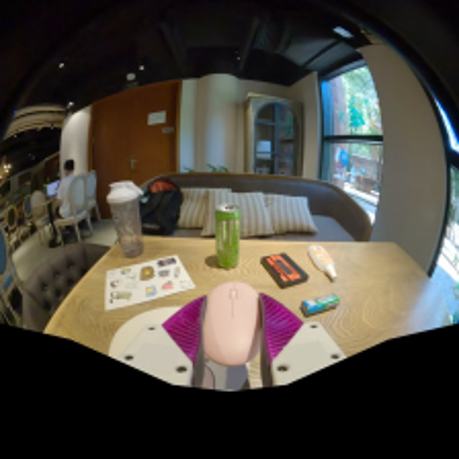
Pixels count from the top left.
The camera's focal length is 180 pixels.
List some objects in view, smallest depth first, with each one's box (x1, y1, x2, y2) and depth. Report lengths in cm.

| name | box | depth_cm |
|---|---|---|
| battery pack | [299, 293, 340, 318] | 29.1 |
| green soda can | [215, 203, 240, 268] | 39.2 |
| clear plastic shaker bottle | [107, 180, 143, 258] | 39.8 |
| sticker sheet | [105, 256, 195, 309] | 40.0 |
| black and red cassette tape | [260, 254, 309, 289] | 40.1 |
| white glue bottle | [307, 244, 336, 281] | 47.1 |
| striped pillow | [201, 189, 275, 238] | 116.0 |
| striped pillow | [264, 195, 318, 234] | 119.6 |
| black backpack | [139, 176, 182, 236] | 127.7 |
| gray sofa | [166, 172, 371, 242] | 127.9 |
| striped pillow | [178, 189, 209, 227] | 131.1 |
| glass door cabinet | [246, 94, 303, 176] | 223.3 |
| white chair | [84, 170, 100, 221] | 225.2 |

